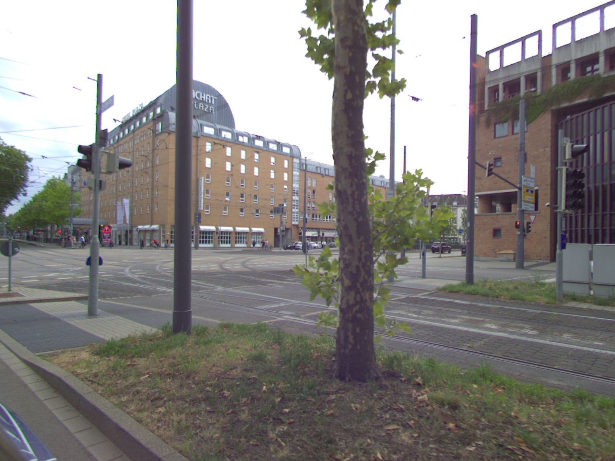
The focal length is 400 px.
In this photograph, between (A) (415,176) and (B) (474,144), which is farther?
(B) (474,144)

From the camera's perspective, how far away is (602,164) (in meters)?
28.1

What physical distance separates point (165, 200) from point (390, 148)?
59493mm

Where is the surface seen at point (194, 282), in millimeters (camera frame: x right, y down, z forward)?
(-4129, 1865, 14820)

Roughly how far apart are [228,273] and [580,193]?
571 inches

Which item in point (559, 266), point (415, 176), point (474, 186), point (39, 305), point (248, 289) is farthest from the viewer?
point (474, 186)

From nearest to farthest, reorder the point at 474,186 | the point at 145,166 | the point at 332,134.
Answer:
the point at 332,134 → the point at 474,186 → the point at 145,166

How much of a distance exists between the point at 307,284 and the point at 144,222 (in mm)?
67880

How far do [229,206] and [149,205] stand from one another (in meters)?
14.0

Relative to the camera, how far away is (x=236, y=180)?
77947mm

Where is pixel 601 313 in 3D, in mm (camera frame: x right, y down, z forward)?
(6659, 1821, 8622)

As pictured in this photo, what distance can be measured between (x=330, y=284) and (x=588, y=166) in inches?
1031

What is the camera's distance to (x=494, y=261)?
36.7 m

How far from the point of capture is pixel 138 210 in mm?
78140

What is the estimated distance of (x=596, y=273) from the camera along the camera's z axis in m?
10.5

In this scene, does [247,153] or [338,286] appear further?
[247,153]

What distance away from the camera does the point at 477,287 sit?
39.6 feet

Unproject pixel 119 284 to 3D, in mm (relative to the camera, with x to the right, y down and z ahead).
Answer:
(-6383, 1796, 13928)

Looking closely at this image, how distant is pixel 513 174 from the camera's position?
35.3 m

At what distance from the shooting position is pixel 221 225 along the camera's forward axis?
75.4 metres

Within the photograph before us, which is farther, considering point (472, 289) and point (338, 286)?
point (338, 286)

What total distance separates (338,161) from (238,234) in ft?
252

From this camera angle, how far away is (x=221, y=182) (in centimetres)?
7539
